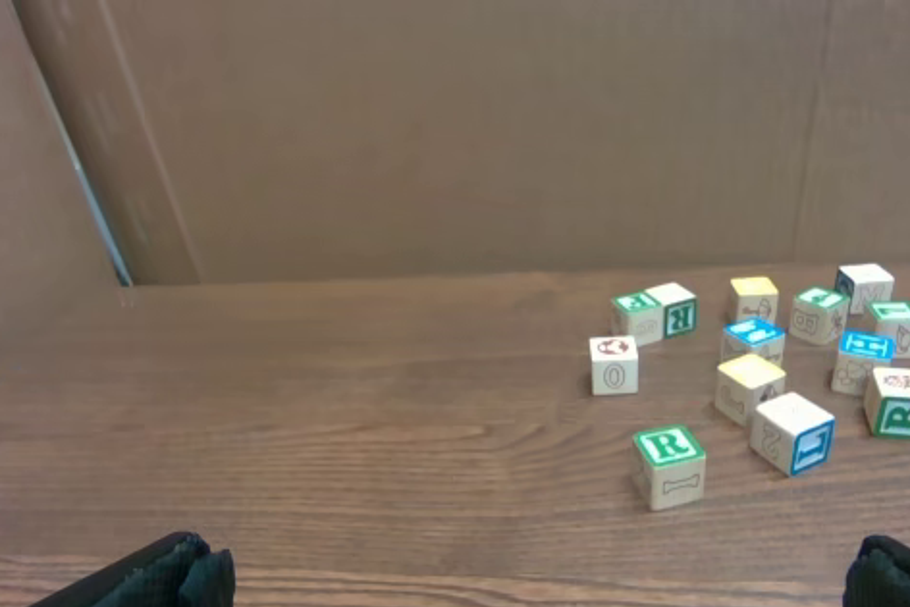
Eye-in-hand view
Query: How wide is the green-bordered cube at <671, 459> where the fingers would close on it (m)? Reply in plain English.
Result: For the green-bordered cube at <671, 459>, the width is 0.034 m.
